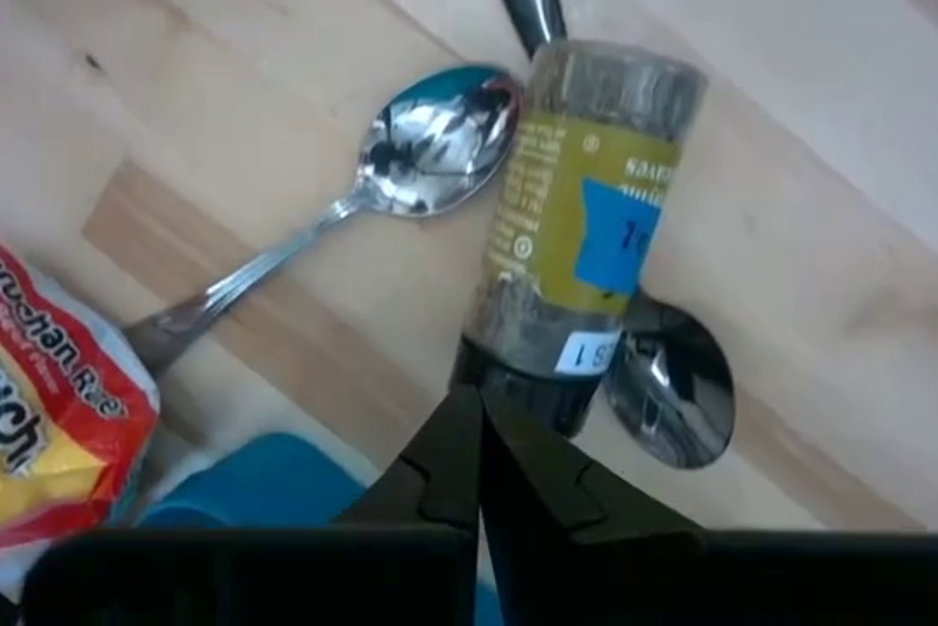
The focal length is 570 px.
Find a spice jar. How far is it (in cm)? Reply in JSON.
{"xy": [614, 96], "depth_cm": 13.2}
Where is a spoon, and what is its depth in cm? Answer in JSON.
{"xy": [440, 131], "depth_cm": 16.5}
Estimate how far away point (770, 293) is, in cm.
18.3
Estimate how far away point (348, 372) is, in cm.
20.9
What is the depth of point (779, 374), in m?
0.189
